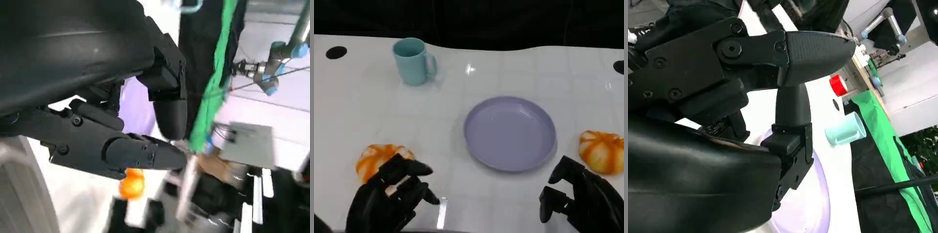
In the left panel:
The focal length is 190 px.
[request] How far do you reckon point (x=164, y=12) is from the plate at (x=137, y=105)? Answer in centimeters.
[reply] ~24 cm
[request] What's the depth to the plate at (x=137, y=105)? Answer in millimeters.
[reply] Its depth is about 423 mm.
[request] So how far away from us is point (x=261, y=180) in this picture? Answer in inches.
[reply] It's about 171 in away.
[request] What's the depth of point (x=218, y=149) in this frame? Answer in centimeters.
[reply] 139 cm from the camera.
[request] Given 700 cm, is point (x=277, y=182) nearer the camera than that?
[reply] yep
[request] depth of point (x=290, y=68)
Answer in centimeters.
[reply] Close to 165 cm.
